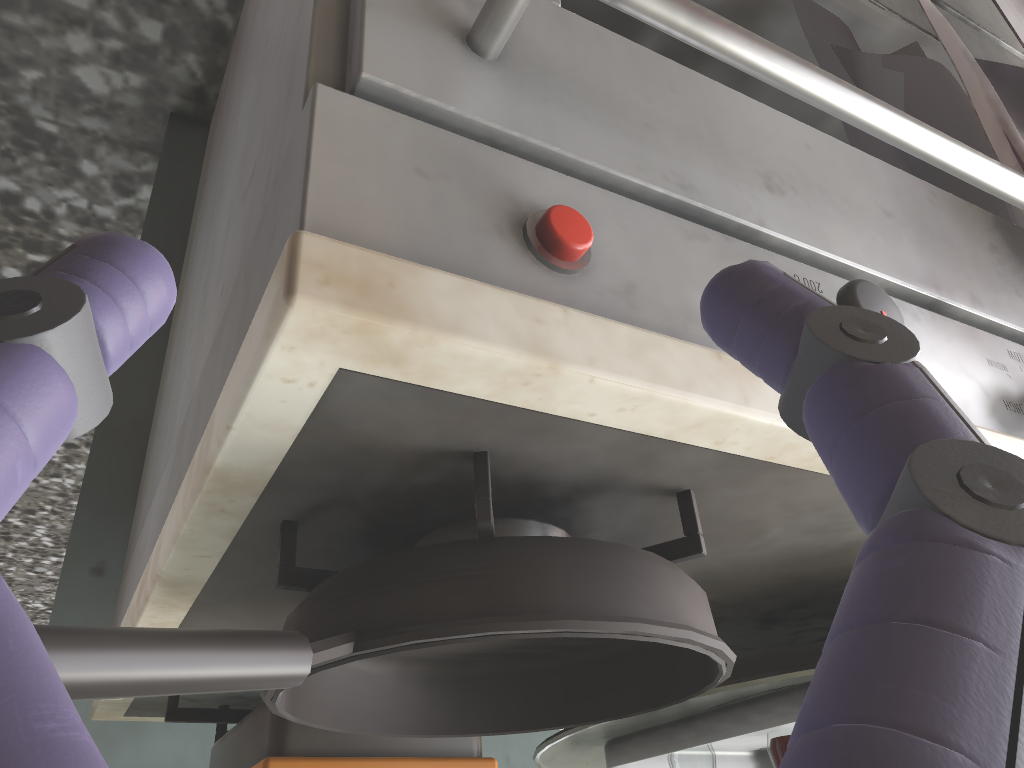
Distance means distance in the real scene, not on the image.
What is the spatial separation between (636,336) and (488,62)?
5.76 inches

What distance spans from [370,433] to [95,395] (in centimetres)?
18.3

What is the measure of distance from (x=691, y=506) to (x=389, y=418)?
5.67 inches

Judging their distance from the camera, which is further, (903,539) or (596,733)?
(596,733)

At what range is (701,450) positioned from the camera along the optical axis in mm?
324

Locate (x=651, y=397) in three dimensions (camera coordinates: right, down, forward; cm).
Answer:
(5.0, 0.5, 28.7)

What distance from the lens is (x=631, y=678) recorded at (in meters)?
0.43

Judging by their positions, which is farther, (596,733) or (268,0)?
(596,733)

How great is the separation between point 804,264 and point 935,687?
0.37 m

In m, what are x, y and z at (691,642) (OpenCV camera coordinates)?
(0.068, 0.099, 0.307)

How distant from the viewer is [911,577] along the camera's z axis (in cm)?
7.8

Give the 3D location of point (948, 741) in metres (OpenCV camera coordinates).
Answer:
(0.034, 0.028, 0.063)

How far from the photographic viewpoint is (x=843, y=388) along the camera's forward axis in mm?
109

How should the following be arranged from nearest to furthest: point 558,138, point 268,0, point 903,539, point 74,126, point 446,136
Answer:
1. point 903,539
2. point 446,136
3. point 558,138
4. point 268,0
5. point 74,126

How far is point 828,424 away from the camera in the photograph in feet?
0.36

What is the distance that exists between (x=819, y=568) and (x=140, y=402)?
0.74 m

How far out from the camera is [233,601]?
1.438ft

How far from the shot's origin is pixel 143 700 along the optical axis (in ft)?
2.02

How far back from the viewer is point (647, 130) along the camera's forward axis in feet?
1.27

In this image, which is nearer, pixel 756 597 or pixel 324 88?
pixel 324 88

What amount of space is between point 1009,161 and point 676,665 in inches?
16.65

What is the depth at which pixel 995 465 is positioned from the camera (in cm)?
9.3

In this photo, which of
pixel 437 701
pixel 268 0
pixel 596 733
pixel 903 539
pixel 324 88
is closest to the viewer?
pixel 903 539
